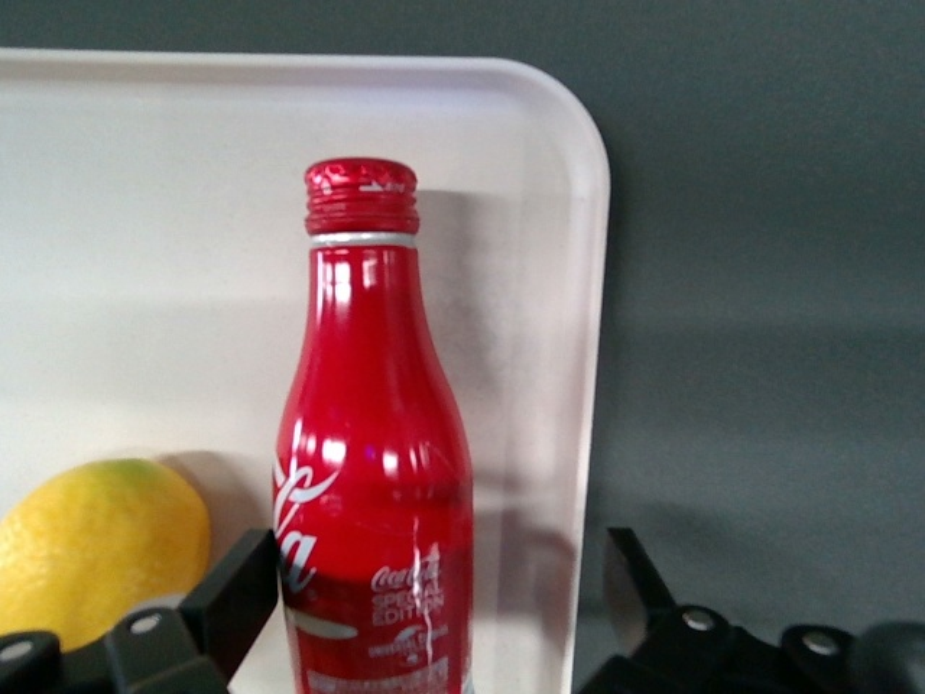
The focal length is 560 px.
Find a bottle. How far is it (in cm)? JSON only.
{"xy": [376, 464], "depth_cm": 12.6}
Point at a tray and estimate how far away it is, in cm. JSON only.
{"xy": [145, 217], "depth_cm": 17.8}
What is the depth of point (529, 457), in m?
0.175
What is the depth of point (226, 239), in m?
0.177
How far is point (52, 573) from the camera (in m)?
0.136
